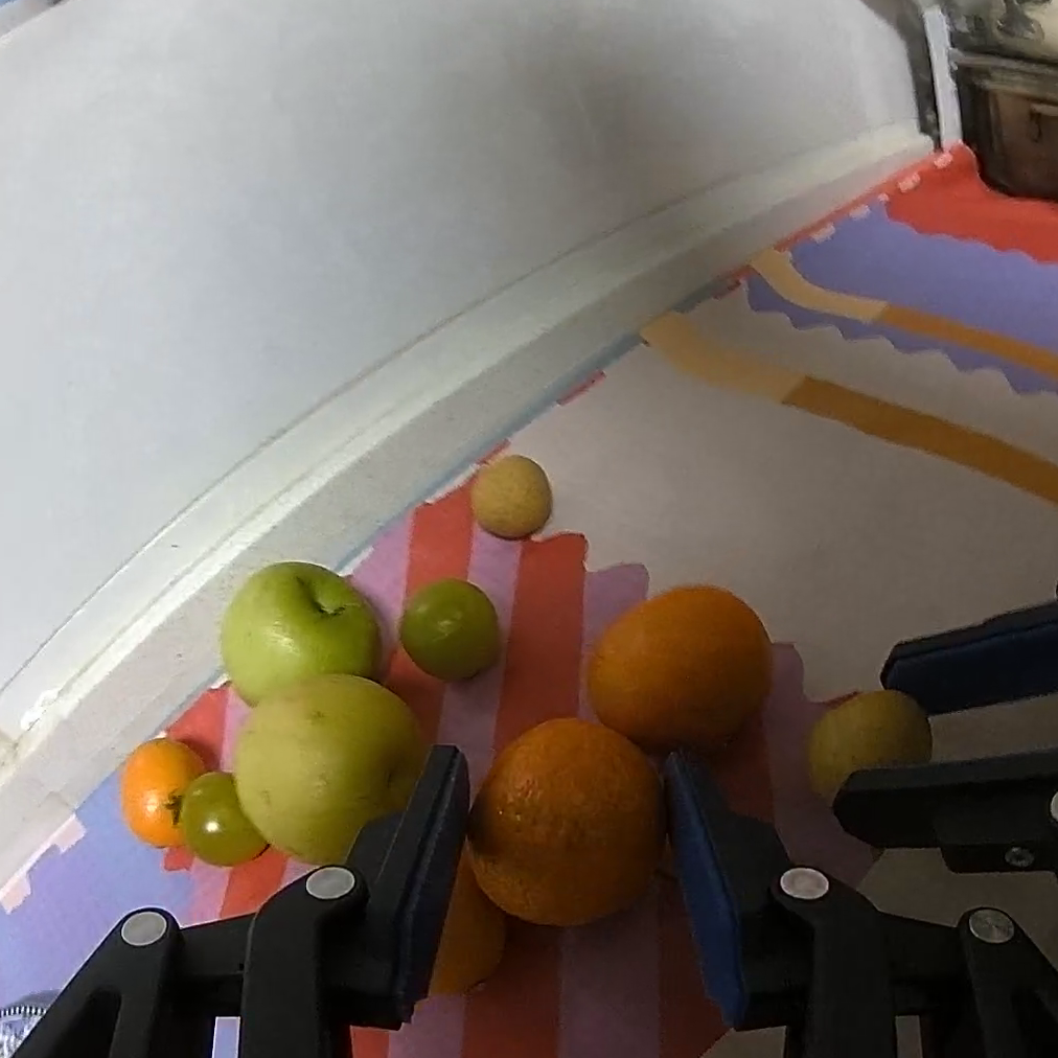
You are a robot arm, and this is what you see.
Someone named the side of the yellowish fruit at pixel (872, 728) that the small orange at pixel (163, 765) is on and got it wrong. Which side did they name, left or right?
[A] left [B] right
[B]
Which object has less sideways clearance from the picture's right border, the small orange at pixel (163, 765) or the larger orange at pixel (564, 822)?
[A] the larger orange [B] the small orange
[A]
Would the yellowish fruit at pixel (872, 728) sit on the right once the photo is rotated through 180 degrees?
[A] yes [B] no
[B]
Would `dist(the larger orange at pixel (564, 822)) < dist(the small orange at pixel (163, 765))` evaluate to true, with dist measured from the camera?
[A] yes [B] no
[A]
